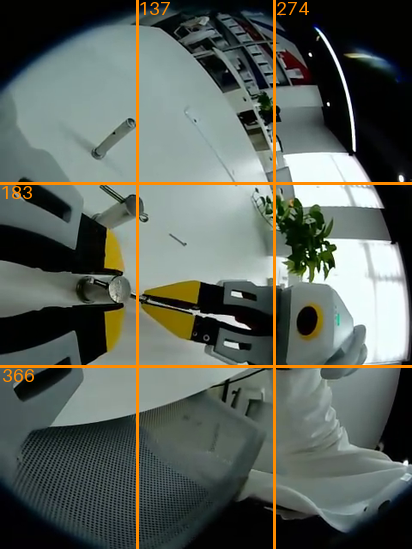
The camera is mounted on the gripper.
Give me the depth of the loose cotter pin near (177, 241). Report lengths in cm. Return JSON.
{"answer_cm": 27.4}
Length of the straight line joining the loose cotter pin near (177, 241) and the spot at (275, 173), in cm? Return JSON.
{"answer_cm": 155.4}
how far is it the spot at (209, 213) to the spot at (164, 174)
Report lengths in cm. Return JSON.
{"answer_cm": 14.0}
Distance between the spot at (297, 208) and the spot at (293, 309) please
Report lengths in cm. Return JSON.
{"answer_cm": 74.9}
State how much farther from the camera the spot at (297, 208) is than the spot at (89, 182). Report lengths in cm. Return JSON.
{"answer_cm": 54.4}
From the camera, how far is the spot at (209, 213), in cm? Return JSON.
{"answer_cm": 35.8}
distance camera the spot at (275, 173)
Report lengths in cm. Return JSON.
{"answer_cm": 130.2}
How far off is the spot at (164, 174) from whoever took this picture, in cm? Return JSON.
{"answer_cm": 24.0}
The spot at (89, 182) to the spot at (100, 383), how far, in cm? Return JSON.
{"answer_cm": 21.8}
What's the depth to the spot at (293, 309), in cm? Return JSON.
{"answer_cm": 14.0}
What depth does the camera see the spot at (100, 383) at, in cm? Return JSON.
{"answer_cm": 15.7}
